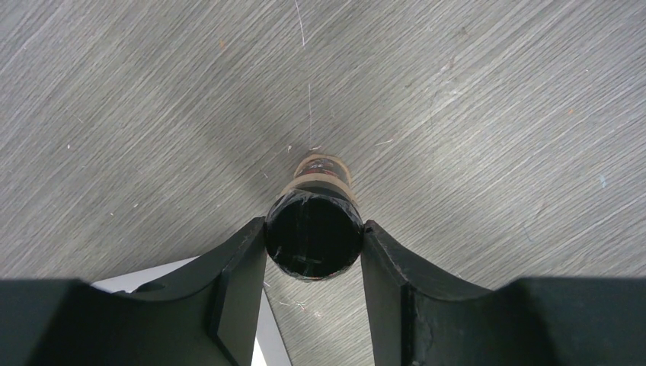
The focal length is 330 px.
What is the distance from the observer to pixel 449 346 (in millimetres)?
55

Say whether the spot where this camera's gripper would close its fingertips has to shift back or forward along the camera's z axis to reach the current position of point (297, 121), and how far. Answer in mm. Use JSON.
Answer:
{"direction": "forward", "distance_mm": 77}

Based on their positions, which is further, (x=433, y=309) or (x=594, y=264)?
(x=594, y=264)

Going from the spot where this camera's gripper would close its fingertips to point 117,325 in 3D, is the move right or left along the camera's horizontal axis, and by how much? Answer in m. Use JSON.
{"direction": "left", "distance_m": 0.024}

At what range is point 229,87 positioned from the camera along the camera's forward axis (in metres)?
0.225

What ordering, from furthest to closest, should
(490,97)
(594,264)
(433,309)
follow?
(594,264)
(490,97)
(433,309)

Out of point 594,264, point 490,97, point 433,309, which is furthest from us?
point 594,264

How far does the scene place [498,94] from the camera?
21.4 cm

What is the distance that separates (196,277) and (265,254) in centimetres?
5.6

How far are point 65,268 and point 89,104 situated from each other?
0.137 m

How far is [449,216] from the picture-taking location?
0.234 metres

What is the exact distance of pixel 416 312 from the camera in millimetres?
64

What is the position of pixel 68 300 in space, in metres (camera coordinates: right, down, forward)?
(-0.027, 0.012, 0.035)

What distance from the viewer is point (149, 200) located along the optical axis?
9.74 inches

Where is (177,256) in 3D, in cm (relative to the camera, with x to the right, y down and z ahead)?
(-11.0, 5.4, 25.7)

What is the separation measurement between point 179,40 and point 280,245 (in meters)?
0.170

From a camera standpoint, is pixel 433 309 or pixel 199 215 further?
pixel 199 215

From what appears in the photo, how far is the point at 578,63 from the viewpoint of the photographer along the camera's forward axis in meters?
0.206

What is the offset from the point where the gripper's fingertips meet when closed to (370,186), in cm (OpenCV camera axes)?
(3.9, -1.9, 8.4)

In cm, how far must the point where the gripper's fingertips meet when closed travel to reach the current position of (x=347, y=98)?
10.8

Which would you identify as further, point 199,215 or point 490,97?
point 199,215

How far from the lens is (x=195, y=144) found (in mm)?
235

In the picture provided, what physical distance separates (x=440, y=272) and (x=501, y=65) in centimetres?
18.1

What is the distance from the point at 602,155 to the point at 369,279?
0.676 feet

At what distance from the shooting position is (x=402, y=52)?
0.212m

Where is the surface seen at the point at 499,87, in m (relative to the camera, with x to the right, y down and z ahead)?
(0.117, -0.065, 0.213)

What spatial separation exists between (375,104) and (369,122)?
0.012m
